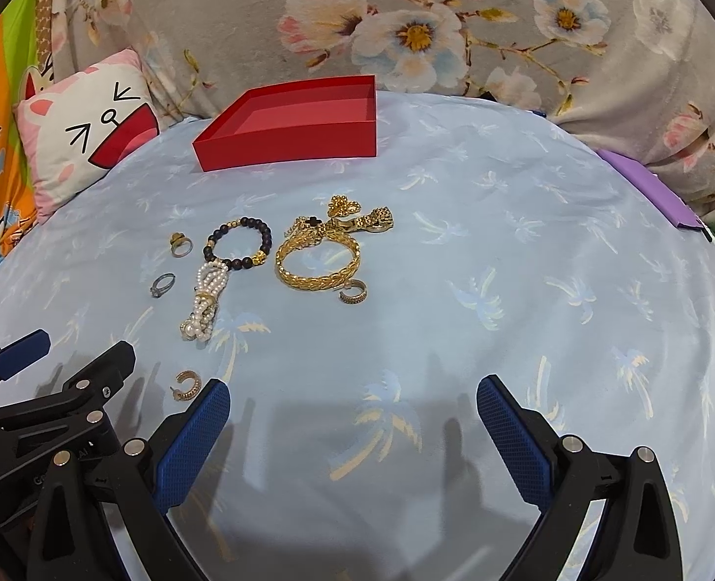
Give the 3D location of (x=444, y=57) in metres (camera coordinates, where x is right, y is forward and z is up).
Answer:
(0.169, 0.442, 0.450)

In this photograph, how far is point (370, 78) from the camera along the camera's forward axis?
450 mm

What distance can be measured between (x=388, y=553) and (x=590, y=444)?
4.54 inches

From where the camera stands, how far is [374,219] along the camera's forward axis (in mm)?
236

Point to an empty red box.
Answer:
[294,124]

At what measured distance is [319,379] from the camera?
150 mm

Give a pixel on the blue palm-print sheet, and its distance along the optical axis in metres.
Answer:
[525,262], 0.207 metres

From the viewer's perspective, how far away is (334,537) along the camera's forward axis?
9.6 centimetres

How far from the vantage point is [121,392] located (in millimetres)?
140

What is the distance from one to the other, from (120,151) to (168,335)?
22.41 inches

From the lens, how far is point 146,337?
17.0 centimetres

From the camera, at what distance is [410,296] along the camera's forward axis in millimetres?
188

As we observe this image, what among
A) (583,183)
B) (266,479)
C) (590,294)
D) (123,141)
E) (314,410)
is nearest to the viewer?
(266,479)

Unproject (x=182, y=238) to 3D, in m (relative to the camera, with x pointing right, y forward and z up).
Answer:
(-0.156, 0.237, 0.047)

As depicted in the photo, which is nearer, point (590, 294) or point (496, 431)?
point (496, 431)

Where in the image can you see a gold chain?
(360, 222)

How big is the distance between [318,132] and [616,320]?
350mm

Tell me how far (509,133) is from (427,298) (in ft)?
1.245

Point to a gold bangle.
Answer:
(317, 262)

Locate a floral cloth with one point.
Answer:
(452, 31)

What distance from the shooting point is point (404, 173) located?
0.308 meters

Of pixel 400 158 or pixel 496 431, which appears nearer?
pixel 496 431

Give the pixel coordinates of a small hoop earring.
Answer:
(353, 292)
